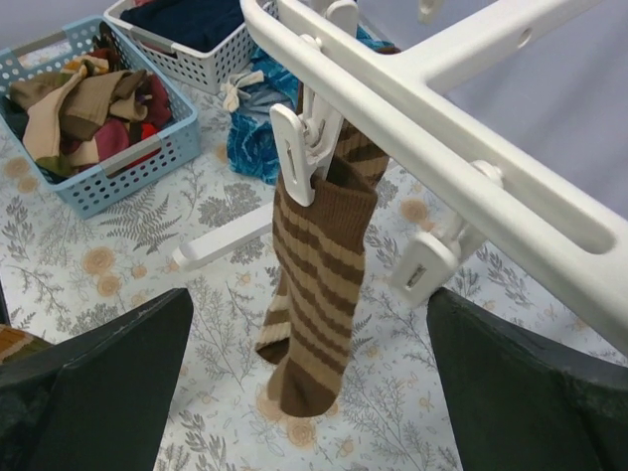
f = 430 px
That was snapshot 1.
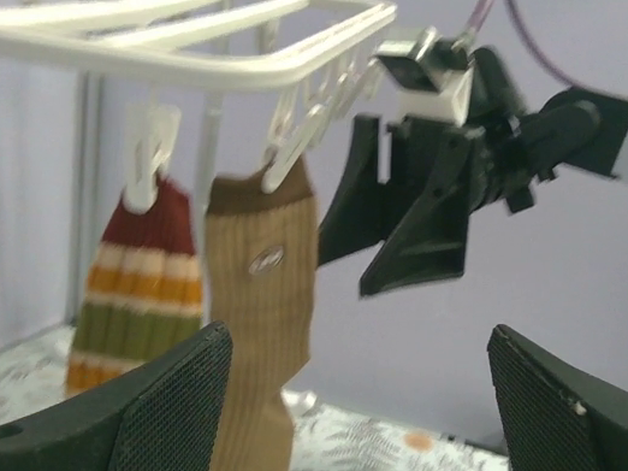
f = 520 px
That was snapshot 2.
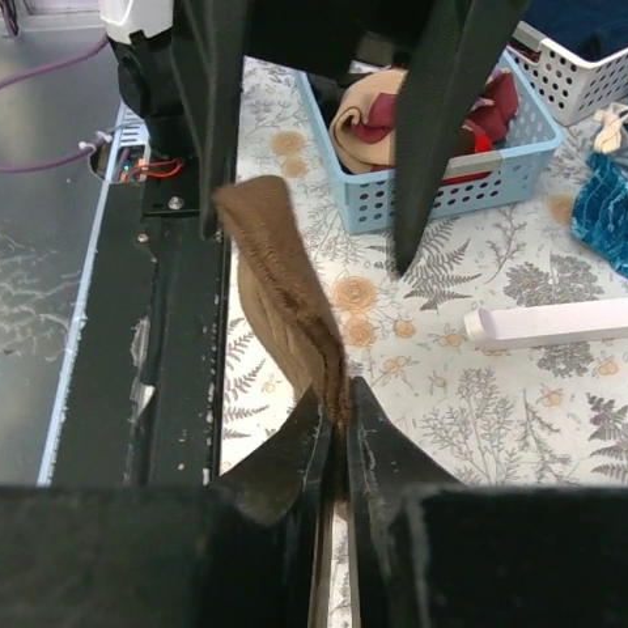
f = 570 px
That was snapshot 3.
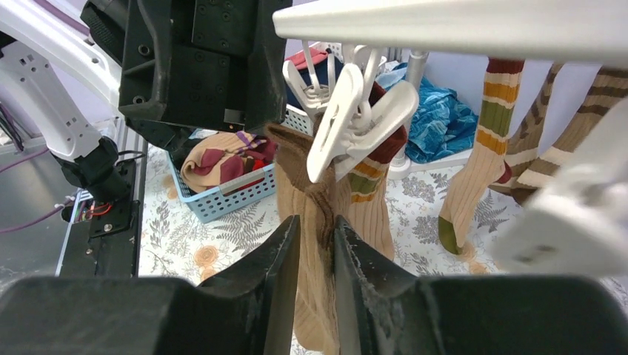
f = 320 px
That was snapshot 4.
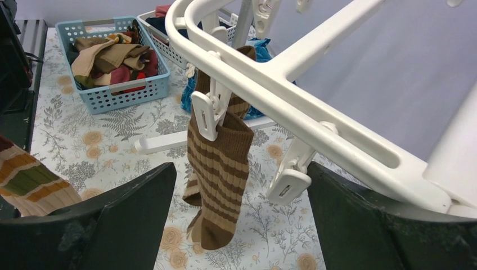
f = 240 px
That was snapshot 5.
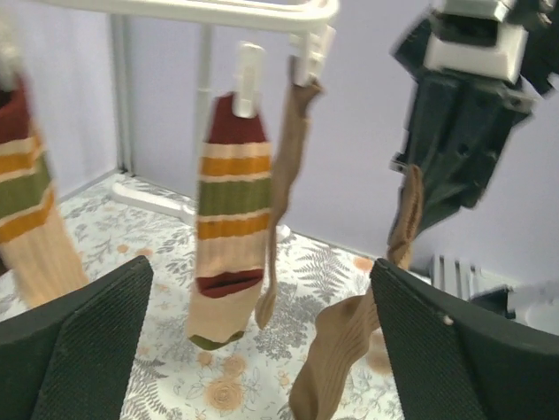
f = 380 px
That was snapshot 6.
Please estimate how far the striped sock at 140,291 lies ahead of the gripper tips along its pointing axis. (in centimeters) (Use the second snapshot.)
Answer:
8.0 cm
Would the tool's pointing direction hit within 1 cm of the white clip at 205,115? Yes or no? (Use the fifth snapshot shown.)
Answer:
no
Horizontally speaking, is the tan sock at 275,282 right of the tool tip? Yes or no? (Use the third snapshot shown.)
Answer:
no
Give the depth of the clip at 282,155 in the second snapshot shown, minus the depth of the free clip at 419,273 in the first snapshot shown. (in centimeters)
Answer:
17.5 cm
